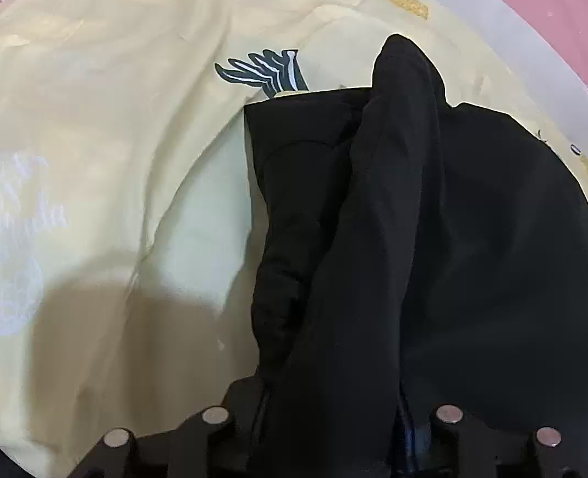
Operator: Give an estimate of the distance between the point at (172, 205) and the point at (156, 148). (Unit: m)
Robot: 0.043 meters
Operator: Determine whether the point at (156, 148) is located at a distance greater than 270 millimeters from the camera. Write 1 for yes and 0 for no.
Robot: 0
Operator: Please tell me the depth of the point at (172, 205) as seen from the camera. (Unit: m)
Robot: 0.179 meters
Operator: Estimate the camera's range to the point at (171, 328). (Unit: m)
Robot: 0.149 meters
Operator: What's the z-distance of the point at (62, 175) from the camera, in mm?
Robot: 161 millimeters
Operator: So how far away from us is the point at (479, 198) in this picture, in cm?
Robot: 19.7 centimeters
